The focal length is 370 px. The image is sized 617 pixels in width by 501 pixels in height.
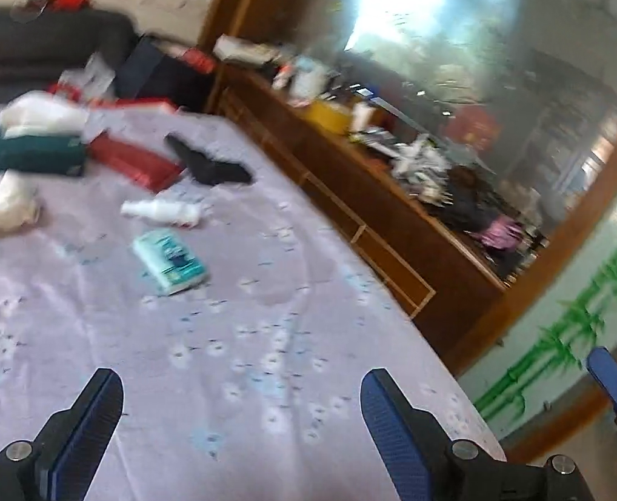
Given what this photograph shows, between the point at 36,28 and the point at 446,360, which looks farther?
the point at 36,28

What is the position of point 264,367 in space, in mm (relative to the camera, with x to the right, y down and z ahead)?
(-41, 115, 353)

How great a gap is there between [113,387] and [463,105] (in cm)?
88.8

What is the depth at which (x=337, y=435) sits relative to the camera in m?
0.330

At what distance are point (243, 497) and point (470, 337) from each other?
1.847 feet

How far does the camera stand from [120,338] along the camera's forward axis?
0.300 meters

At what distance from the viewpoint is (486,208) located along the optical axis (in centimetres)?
67.8

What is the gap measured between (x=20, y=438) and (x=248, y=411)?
19.7 cm

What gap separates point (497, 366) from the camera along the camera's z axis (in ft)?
2.460

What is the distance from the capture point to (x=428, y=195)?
67.0 cm

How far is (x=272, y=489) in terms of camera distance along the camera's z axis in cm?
25.7

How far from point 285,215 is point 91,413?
536mm

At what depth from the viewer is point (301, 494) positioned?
26.4 cm

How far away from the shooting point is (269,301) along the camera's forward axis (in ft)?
1.417

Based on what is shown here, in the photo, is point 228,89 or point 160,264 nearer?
point 160,264

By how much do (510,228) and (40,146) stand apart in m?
0.790

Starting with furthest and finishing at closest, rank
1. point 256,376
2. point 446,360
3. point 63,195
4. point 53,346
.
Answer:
point 446,360
point 63,195
point 256,376
point 53,346

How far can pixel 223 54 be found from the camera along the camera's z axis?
44.32 inches

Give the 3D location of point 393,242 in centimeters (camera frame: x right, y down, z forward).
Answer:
(17.5, -1.7, 75.9)

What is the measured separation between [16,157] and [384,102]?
0.857 metres

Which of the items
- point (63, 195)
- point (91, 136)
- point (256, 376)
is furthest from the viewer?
point (91, 136)

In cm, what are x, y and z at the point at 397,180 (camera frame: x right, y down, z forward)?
(18.6, -14.3, 74.9)

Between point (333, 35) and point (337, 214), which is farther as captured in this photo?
point (333, 35)
